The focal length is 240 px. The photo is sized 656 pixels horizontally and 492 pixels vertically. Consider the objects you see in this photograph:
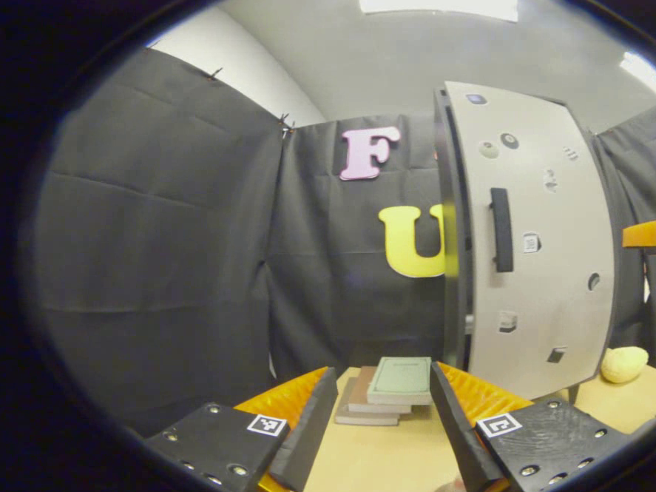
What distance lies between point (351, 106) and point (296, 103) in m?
0.847

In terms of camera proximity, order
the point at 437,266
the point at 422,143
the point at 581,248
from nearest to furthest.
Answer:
1. the point at 581,248
2. the point at 437,266
3. the point at 422,143

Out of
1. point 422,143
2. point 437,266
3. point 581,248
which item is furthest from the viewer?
point 422,143

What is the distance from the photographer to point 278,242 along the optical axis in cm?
118.2

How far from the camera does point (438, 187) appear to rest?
967mm

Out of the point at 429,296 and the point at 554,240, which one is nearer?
the point at 554,240

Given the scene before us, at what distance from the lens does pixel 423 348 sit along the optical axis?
2.960ft

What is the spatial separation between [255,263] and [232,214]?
28.6 centimetres

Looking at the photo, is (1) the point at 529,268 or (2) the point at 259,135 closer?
(1) the point at 529,268

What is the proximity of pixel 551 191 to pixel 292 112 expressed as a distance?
7.873ft

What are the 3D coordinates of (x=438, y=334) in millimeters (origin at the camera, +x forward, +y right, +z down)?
(884, 463, 444)

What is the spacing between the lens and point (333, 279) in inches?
41.92

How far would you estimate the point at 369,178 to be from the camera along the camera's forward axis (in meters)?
1.102

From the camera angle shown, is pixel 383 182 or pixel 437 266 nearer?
pixel 437 266

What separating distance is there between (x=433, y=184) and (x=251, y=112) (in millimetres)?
1074

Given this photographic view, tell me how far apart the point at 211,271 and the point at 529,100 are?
1284 millimetres

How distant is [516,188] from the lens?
0.354 m

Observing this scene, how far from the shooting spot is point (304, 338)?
3.586 ft

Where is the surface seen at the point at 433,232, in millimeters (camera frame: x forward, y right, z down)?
(938, 446, -67)

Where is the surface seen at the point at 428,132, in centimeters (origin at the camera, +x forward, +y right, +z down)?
(104.9, 50.1, -70.1)

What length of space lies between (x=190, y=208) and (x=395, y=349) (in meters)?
1.099

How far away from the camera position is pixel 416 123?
108.9cm

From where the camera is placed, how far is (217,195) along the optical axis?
93.5 cm
